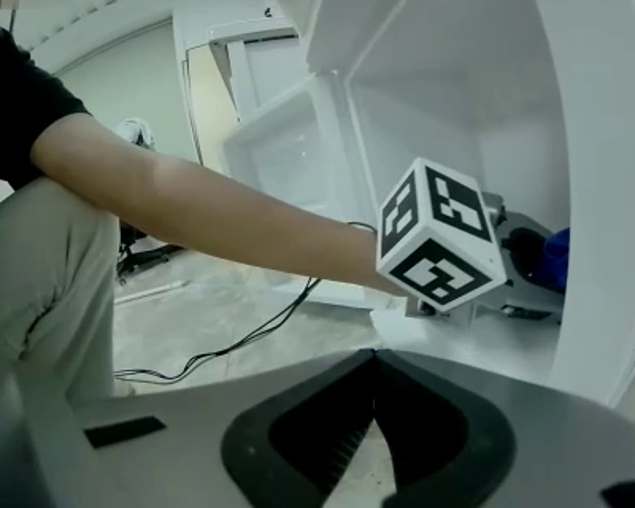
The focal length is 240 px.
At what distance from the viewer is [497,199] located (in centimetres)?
15.1

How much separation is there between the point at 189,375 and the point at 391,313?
41.5 centimetres

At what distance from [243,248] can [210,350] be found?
15.54 inches

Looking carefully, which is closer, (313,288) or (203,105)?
(313,288)

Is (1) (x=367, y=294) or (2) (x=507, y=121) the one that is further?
(1) (x=367, y=294)

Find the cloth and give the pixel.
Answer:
[558,253]

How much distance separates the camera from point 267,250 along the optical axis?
8.88 inches

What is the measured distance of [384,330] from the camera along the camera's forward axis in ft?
1.02

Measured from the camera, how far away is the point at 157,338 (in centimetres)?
65.1

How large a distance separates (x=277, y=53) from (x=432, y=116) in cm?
66.6

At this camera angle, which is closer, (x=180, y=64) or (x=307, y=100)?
(x=307, y=100)

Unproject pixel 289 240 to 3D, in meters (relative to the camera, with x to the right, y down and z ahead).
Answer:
(-0.025, -0.012, 0.218)

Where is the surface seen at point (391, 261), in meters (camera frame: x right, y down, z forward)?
(0.047, 0.005, 0.148)

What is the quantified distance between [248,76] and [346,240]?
2.338 feet

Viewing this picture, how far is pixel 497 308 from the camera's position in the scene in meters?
0.15

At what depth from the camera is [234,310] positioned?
657mm

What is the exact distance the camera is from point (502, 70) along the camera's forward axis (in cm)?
17.3

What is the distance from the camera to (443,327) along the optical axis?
24.8cm
